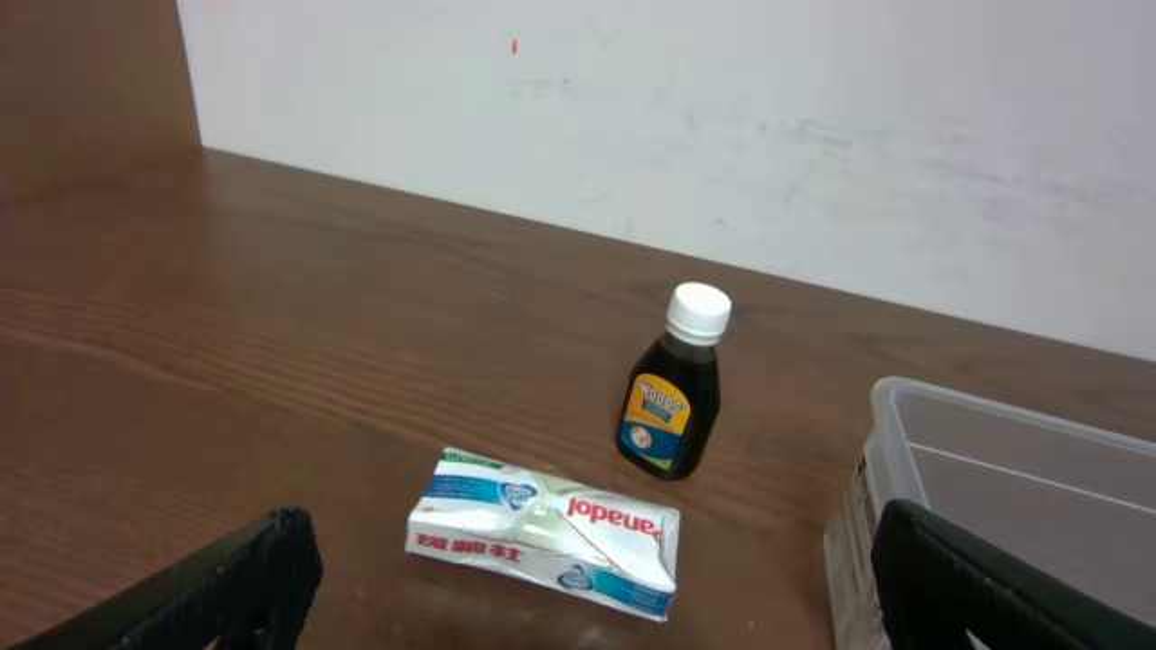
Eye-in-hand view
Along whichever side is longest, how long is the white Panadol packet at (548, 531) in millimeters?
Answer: 118
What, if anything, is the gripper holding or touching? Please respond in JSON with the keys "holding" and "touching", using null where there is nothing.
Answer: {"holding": null, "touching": null}
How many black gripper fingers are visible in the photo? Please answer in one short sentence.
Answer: Two black gripper fingers are visible.
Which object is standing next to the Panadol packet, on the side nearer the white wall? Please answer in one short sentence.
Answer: A dark Woods bottle with a white cap is standing next to the Panadol packet.
